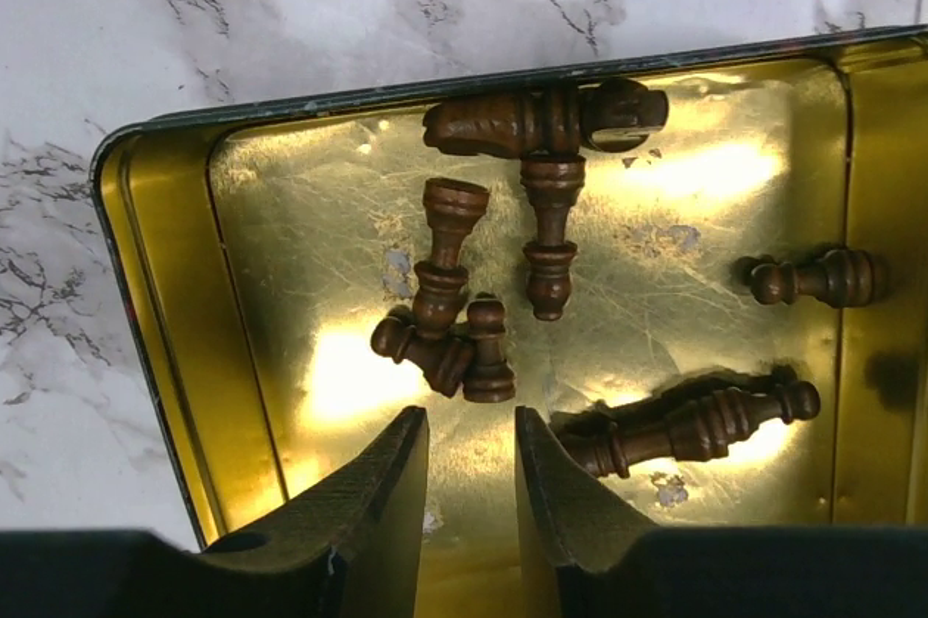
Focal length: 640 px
Measured from the fingertips, the gold tin @ (150, 347) is 2.8 inches away.
